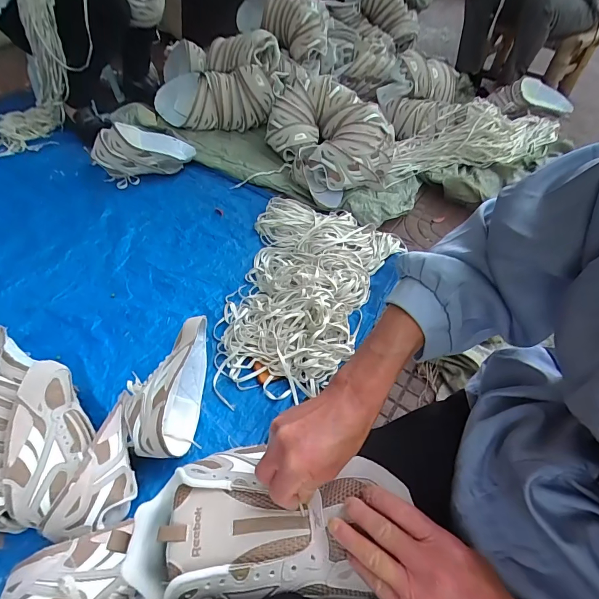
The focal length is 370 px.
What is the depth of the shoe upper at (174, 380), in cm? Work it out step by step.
Edges: (191, 317), (167, 458)
Physical size ≈ 26.3 cm
Apparent size = √((191 − 167)² + (458 − 317)²) = 143 px
Depth = focal length × physical size / apparent size = 370 × 26.3 / 143 = 68.0 cm
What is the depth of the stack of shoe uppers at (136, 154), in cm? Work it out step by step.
Edges: (97, 135), (190, 161)
Physical size ≈ 31.4 cm
Apparent size = √((190 − 97)² + (161 − 135)²) = 97 px
Depth = focal length × physical size / apparent size = 370 × 31.4 / 97 = 119.8 cm
